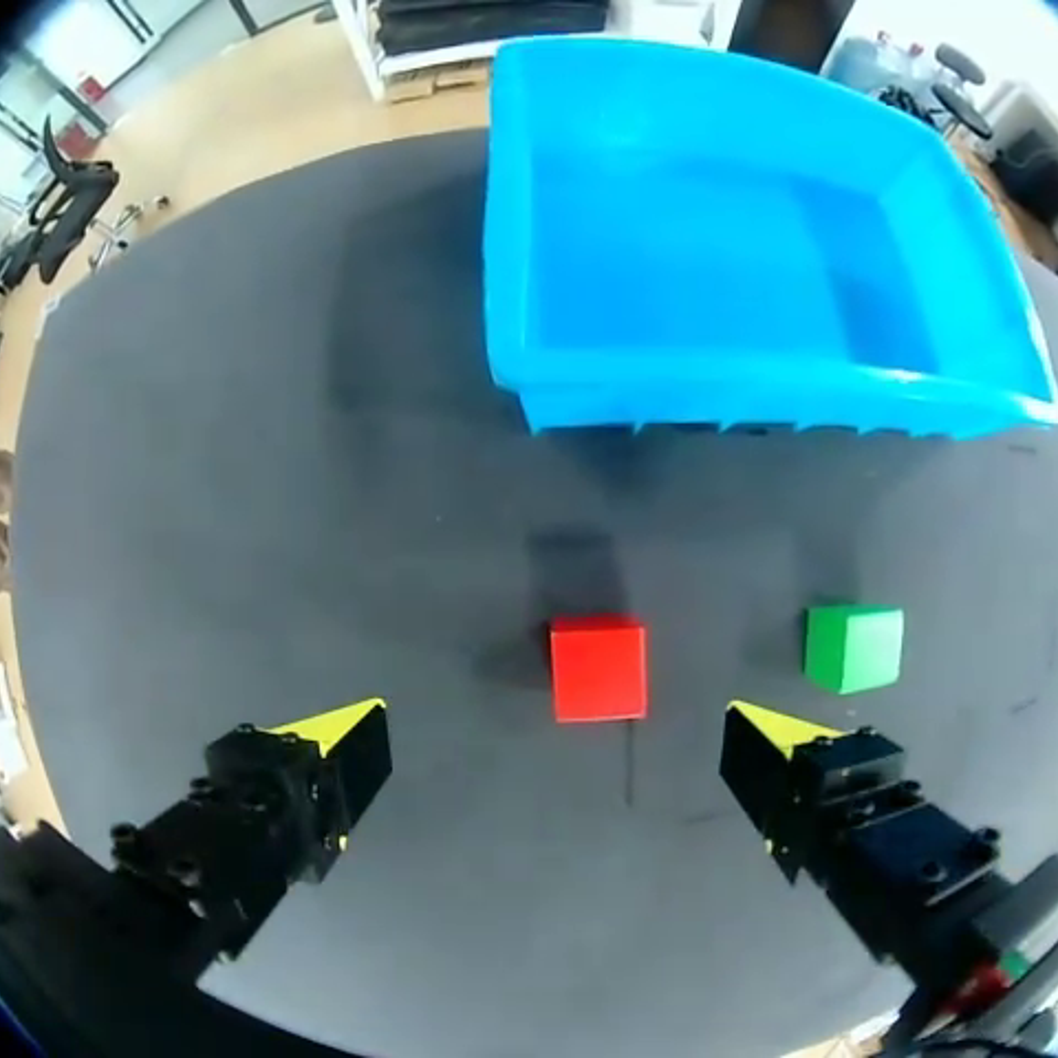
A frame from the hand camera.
Q: After a vertical flip (top swapped with bottom), which half of the image would the part of the blue plastic box near (726, 241) be in, left or right? Return JSON.
A: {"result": "right"}
Q: Which of the green cube near (854, 640) or the small red cube near (600, 651) could be slid left, as the camera sees it, without getting any closer to the other? Return JSON.
A: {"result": "the small red cube"}
Q: Placing a thin print of this photo face down on a lightbox and looking down through the paper, which side would the blue plastic box near (726, 241) appear on: left or right? Return JSON.
A: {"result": "left"}
Q: If a cloth were dragged sideways across the view toward the left, which would be the final one it met, the green cube near (854, 640) or the small red cube near (600, 651)? Return JSON.
A: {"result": "the small red cube"}
